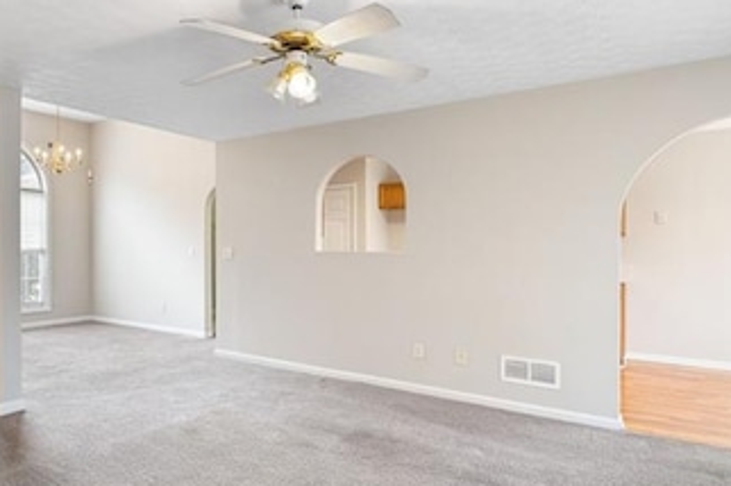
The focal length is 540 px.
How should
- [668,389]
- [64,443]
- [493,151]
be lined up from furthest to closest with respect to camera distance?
[668,389] → [493,151] → [64,443]

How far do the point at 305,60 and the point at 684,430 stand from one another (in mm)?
3754

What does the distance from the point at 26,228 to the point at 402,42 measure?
6.96 m

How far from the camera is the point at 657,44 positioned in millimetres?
3597

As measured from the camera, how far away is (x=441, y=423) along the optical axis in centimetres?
417

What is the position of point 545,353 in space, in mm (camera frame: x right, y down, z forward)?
(1301, 842, 4496)

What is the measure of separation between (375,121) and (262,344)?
2.63m

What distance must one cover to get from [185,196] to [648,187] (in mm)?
5783

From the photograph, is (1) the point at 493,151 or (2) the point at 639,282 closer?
(1) the point at 493,151

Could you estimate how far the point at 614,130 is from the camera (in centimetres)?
425

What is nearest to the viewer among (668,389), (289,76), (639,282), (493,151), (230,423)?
(289,76)

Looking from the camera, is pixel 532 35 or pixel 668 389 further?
pixel 668 389

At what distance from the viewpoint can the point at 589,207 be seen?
4335mm

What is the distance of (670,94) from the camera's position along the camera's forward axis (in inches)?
161

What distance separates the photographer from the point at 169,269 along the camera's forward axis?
7.70 m

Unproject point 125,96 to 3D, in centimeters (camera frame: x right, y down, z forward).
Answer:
(-193, -117, 403)

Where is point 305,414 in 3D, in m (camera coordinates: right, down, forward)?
(-0.52, 1.33, 4.20)

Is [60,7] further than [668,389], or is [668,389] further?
[668,389]

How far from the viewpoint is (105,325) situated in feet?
25.8

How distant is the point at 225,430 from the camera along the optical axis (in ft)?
12.2

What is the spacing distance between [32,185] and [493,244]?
6.88 meters

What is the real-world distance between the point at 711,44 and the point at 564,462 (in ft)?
8.70

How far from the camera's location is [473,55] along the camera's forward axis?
11.7 ft
